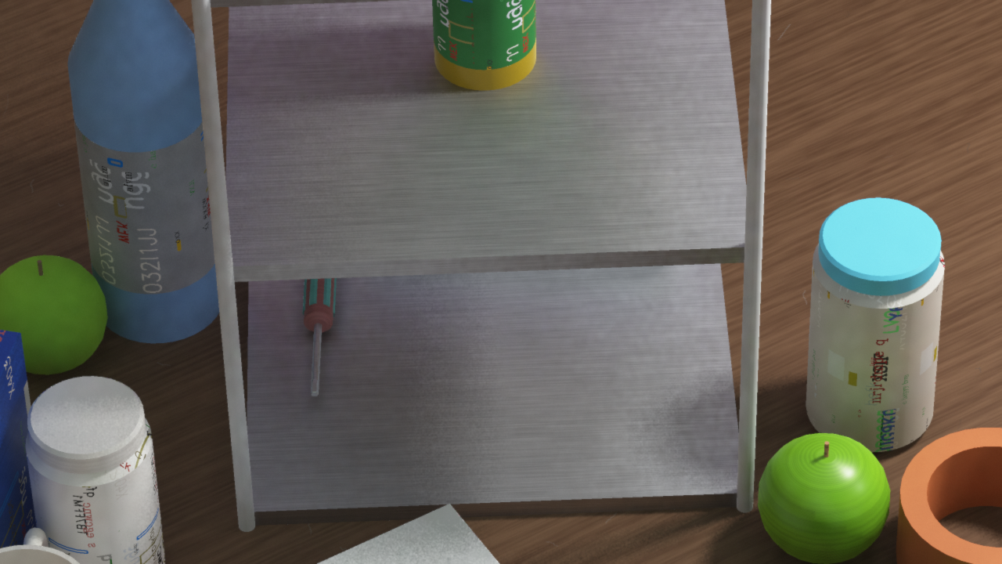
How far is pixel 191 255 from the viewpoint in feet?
7.817

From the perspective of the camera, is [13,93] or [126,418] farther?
[13,93]

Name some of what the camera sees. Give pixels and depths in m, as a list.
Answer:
- jar (875, 323): 2.267 m

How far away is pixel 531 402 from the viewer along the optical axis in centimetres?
236.3

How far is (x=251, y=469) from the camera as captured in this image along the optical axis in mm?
2328

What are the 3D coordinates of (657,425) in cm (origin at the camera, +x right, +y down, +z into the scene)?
(8.9, 8.2, 234.7)

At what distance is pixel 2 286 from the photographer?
2.371 meters

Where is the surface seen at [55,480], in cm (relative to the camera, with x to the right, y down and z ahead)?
(-23.7, 10.5, 219.5)

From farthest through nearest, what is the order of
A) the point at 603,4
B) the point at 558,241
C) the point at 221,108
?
1. the point at 221,108
2. the point at 603,4
3. the point at 558,241

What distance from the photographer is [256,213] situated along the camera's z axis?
86.78 inches

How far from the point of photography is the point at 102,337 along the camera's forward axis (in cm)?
239.0

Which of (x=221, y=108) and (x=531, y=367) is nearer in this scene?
(x=531, y=367)

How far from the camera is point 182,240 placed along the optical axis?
237.1 centimetres

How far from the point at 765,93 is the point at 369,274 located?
0.238 metres

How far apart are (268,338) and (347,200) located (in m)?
0.215

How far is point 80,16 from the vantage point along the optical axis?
8.649ft

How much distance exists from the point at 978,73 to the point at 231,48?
528 mm

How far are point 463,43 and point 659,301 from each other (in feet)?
0.812
